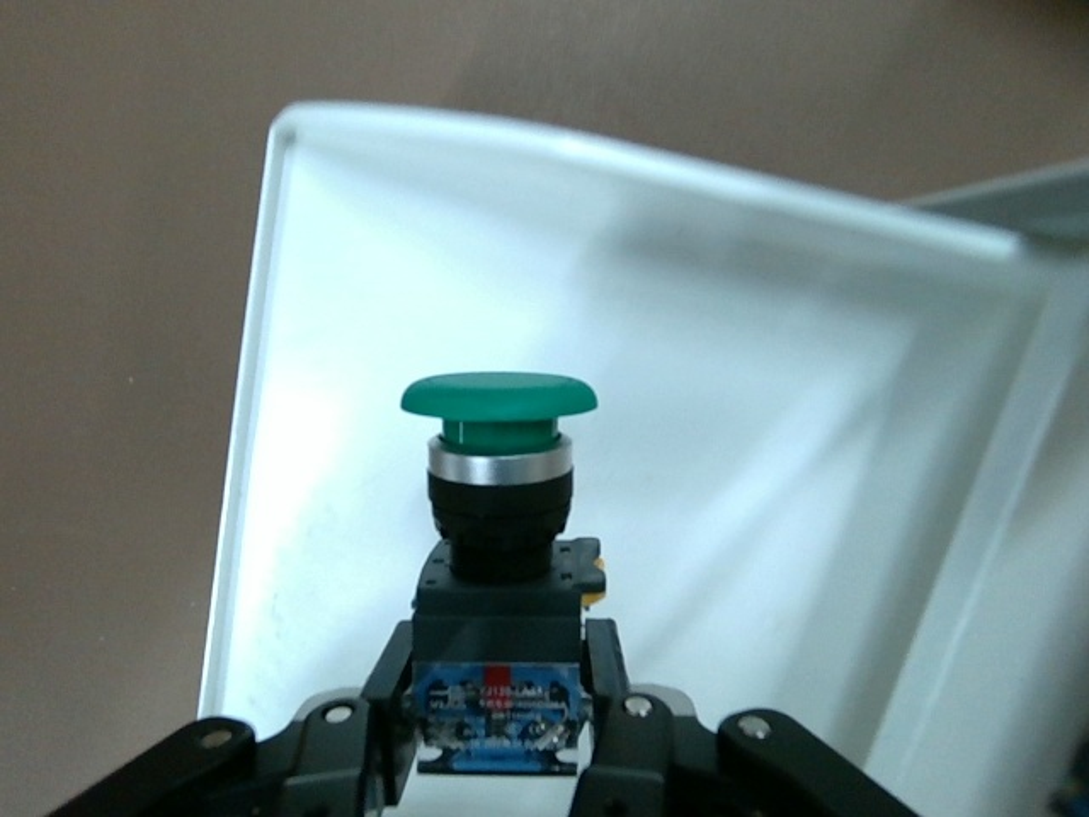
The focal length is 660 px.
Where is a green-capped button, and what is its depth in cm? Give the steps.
Position in the image: (497, 412)
Opposite edges: (419, 414), (574, 414)
Apparent span = 574 - 419 = 155 px
Actual span ≈ 3.0 cm
Distance from the camera = focal length · actual span / apparent span = 660 · 3.0 / 155 = 12.8 cm
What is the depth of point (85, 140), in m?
0.269
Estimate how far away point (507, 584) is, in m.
0.127
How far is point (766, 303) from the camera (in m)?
0.215
